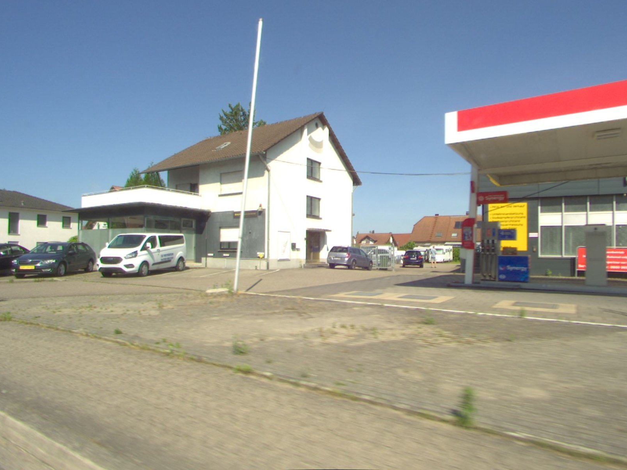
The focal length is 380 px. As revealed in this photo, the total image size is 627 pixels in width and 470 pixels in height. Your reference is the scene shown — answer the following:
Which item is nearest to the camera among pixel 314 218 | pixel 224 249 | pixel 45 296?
pixel 45 296

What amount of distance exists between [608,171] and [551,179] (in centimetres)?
190

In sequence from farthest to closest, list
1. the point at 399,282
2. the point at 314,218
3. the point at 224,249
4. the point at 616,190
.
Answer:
1. the point at 314,218
2. the point at 224,249
3. the point at 616,190
4. the point at 399,282

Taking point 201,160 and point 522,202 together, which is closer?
point 522,202

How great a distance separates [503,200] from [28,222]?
46.9 m

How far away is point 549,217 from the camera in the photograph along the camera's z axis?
19243 millimetres

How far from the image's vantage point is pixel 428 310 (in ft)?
23.1

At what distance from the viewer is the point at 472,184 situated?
13.3 meters

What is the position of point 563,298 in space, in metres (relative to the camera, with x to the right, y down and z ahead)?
(6.57, 1.61, 9.79)

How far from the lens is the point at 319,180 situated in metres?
26.9

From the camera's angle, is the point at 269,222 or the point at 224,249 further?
the point at 224,249

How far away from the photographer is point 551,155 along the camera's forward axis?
11.5 meters

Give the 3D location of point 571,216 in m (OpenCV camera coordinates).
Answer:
(13.00, -0.89, 18.79)

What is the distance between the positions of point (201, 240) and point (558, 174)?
20195 mm

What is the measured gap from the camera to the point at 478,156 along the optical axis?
12.1 m

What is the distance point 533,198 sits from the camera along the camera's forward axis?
19.4 meters

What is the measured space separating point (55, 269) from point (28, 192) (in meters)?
36.7

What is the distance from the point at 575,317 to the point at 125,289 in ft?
38.8

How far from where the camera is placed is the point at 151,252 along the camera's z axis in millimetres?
18498

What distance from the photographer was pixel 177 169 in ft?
96.5

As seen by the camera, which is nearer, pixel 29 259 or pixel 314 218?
pixel 29 259

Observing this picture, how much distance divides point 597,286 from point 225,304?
1088 centimetres

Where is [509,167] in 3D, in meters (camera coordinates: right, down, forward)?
(6.67, -2.20, 12.83)
